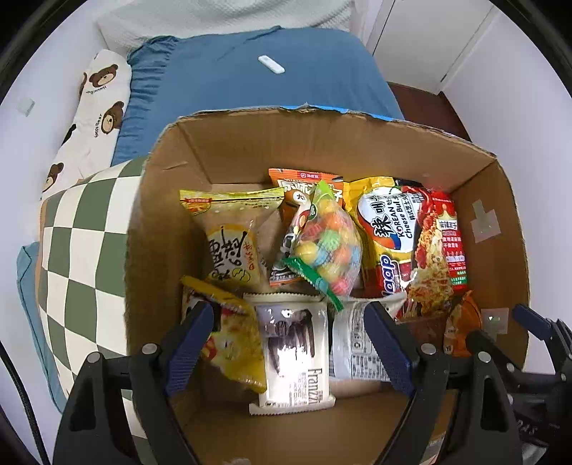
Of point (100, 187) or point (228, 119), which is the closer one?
point (228, 119)

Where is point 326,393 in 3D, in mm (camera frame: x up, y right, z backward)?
(-129, 35, -154)

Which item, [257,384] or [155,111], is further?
[155,111]

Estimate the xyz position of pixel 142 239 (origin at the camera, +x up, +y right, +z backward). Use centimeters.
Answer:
(0.1, -9.3, -12.0)

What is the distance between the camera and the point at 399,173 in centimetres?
20.1

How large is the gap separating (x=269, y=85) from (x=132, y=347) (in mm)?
868

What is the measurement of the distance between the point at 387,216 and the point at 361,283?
69 millimetres

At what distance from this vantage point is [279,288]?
0.599ft

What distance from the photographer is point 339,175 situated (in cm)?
21.3

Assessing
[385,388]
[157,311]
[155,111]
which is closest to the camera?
[157,311]

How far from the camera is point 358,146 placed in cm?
16.8

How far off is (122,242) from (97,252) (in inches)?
1.80

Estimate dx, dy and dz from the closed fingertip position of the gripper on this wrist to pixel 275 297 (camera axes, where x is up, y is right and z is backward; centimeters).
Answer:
(-1.0, -0.8, -4.3)

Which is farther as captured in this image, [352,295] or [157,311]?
[352,295]

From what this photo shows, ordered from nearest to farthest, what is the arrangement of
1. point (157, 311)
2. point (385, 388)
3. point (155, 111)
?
point (157, 311)
point (385, 388)
point (155, 111)

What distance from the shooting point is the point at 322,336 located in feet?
0.55

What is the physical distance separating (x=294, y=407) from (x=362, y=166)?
0.23 metres

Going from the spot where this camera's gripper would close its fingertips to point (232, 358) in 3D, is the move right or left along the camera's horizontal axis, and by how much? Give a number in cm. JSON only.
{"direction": "left", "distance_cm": 3.6}

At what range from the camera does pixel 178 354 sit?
70mm

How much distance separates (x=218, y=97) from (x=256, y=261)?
75.8 cm

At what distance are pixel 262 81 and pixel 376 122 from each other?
2.514ft

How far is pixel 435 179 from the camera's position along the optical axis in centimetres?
20.3

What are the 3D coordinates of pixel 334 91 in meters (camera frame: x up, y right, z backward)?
(0.565, 0.183, -0.674)

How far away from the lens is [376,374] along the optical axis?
0.464ft

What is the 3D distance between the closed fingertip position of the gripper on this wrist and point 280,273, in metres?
0.05

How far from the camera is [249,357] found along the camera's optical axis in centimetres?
14.2

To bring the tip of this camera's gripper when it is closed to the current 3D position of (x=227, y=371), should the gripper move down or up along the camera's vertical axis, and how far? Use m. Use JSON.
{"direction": "down", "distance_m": 0.056}
